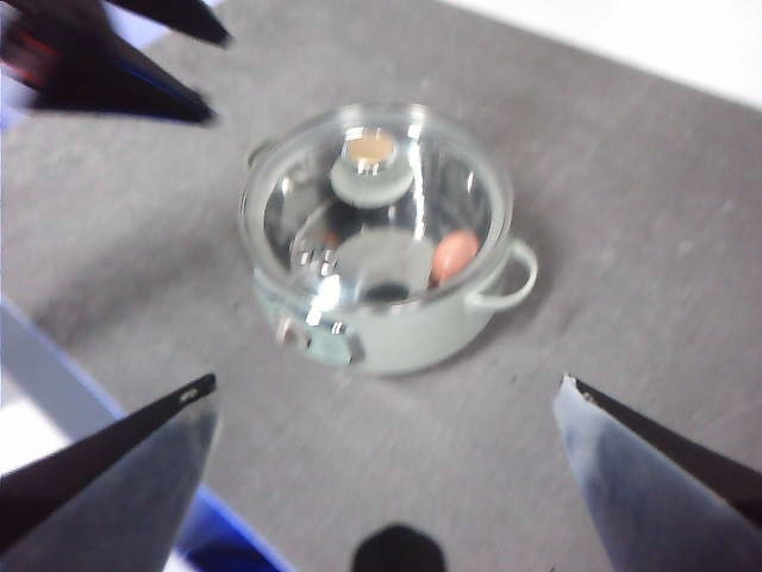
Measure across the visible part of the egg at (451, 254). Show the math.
Real size: about 5.8 cm
Endpoints: (431, 275), (473, 233)
Apparent size = sqrt((473 - 431)^2 + (275 - 233)^2) = 59 px
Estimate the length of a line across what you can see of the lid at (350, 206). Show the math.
Real size: about 23.7 cm
Endpoints: (242, 215), (510, 194)
Apparent size = sqrt((510 - 242)^2 + (215 - 194)^2) = 269 px
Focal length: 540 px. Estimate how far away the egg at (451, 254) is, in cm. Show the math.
Distance = focal length * real size / apparent size = 540 * 5.8 / 59 = 53.1 cm
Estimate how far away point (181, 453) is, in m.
0.108
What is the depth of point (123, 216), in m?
0.657
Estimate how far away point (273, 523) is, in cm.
45.8
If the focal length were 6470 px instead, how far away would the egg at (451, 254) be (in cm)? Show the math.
Distance = focal length * real size / apparent size = 6470 * 5.8 / 59 = 636.0 cm
